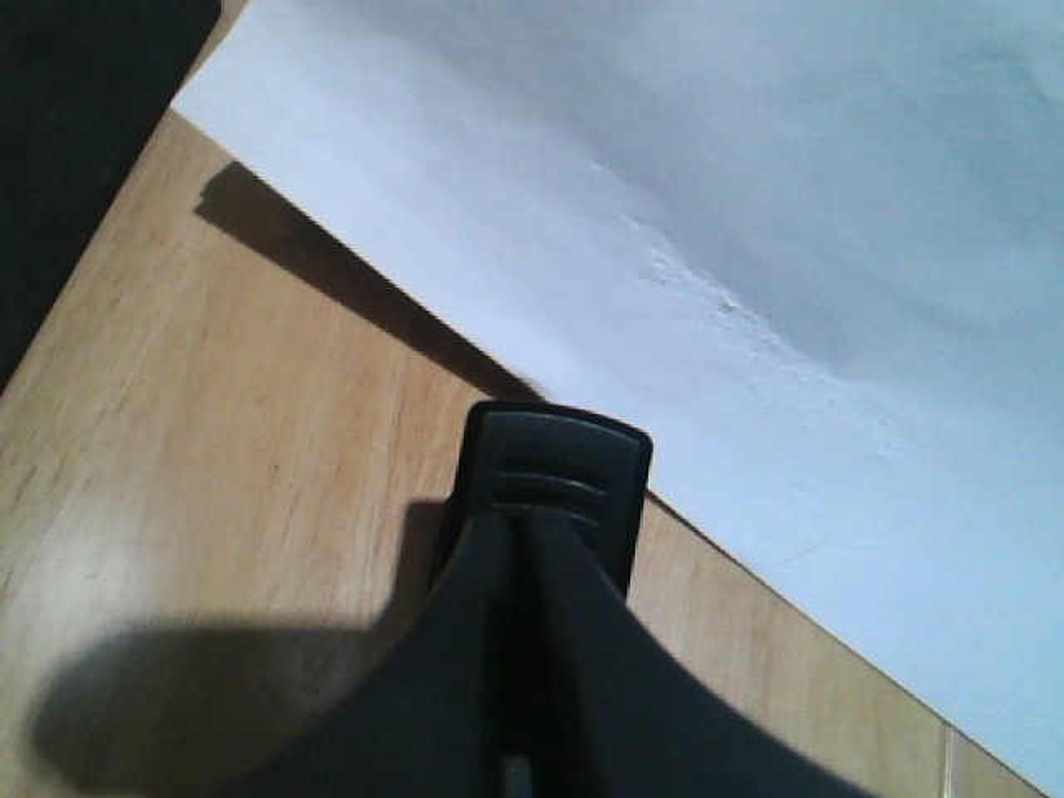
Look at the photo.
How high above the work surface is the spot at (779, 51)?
6.8 centimetres
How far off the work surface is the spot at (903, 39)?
7.1 centimetres
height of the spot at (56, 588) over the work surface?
0.0 centimetres
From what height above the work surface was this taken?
21.0 centimetres
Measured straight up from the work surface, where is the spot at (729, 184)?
4.3 centimetres
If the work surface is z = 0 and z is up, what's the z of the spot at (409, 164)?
3.7 centimetres
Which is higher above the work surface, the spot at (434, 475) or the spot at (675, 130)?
the spot at (675, 130)
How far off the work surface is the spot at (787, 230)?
3.9 centimetres
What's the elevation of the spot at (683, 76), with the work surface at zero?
6.1 centimetres
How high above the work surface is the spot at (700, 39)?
6.7 centimetres
